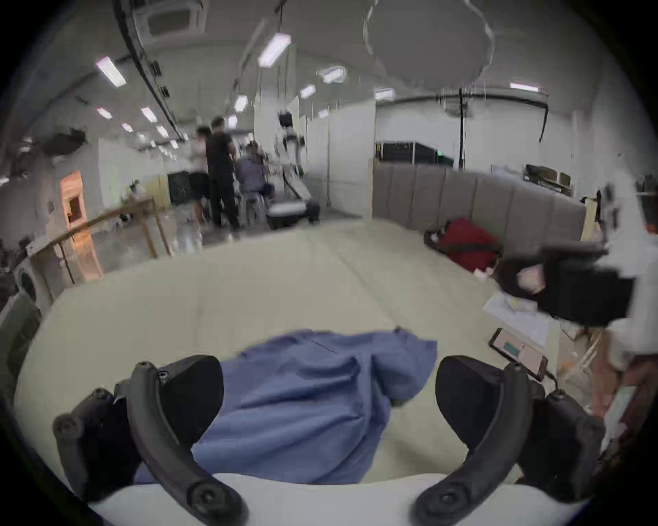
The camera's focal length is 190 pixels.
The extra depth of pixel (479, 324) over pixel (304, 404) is 6.2 in.
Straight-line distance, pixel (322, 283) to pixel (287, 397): 15.0 in.
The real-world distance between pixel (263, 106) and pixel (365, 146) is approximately 163.7 in.
